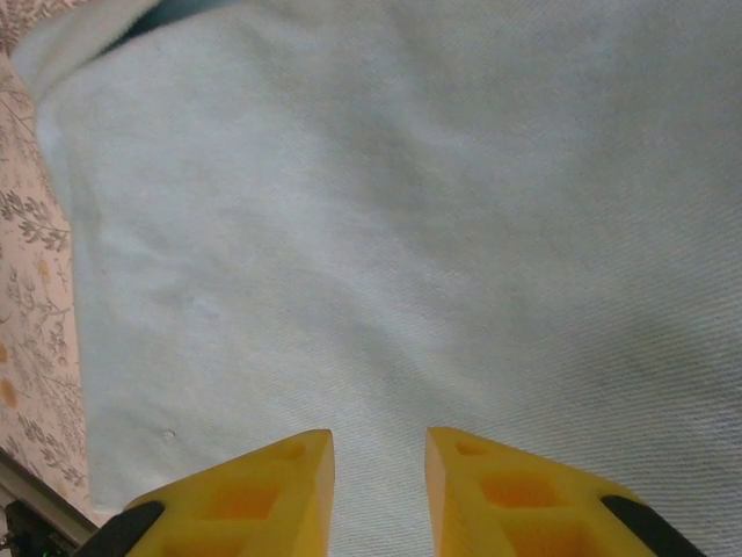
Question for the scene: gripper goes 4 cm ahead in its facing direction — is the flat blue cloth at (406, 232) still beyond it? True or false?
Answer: true
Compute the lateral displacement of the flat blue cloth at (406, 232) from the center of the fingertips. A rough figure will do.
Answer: right 1 cm
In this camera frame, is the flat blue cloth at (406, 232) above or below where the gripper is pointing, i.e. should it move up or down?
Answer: up
